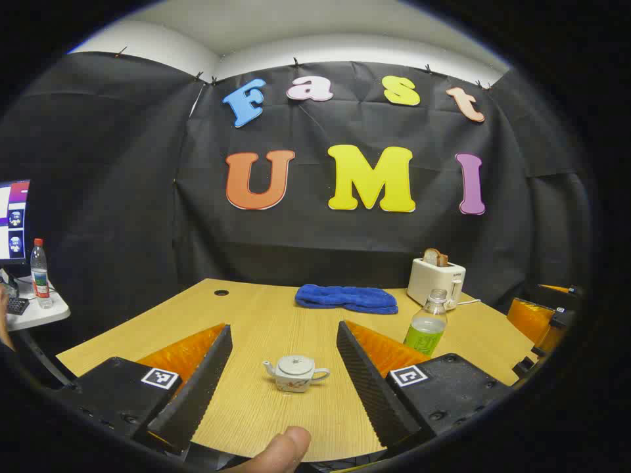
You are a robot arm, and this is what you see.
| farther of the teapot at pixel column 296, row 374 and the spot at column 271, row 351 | the spot at column 271, row 351 |
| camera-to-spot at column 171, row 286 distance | 0.77 m |
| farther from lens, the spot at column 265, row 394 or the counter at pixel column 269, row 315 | the counter at pixel column 269, row 315 |
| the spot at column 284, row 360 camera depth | 0.25 m |
